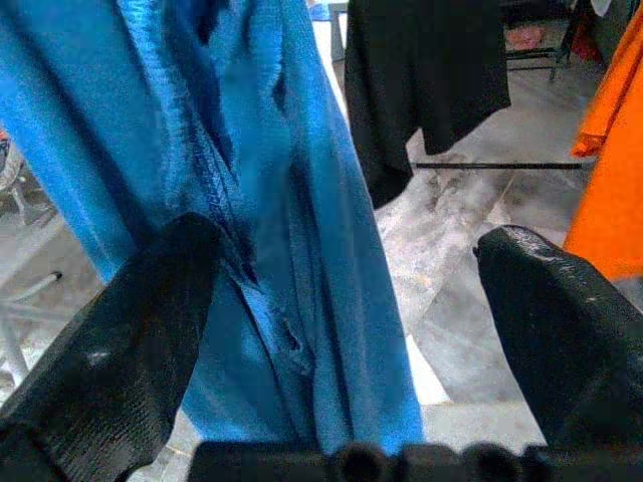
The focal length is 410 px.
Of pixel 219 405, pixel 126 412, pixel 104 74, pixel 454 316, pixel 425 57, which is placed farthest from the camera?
pixel 454 316

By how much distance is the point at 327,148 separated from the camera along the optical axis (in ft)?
0.318

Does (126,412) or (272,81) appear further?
(272,81)

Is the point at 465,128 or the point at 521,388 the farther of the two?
the point at 465,128

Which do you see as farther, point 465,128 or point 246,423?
point 465,128

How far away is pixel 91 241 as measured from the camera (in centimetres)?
8.7

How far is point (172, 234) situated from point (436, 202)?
106.7 centimetres

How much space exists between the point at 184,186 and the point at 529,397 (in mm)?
82

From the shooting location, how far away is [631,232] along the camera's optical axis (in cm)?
71.1

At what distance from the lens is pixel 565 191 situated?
102.5cm

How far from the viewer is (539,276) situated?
7.6 centimetres

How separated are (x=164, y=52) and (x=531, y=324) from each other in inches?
3.43

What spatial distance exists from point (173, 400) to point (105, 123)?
0.056 metres

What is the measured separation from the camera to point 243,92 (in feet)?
0.291

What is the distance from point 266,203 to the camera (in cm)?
9.7

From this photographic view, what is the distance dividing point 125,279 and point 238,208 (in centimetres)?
3.1

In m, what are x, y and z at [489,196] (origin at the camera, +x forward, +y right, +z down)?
(1.065, 0.442, -0.107)

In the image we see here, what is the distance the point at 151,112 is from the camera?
8.3 centimetres

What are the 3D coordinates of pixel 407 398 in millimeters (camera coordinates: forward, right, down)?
(125, 27, 49)

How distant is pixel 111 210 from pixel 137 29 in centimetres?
3.6

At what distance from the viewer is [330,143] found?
3.82 inches

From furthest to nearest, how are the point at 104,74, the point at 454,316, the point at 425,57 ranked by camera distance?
the point at 454,316
the point at 425,57
the point at 104,74

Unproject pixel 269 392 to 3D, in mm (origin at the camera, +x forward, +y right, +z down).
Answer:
(113, -14, 43)
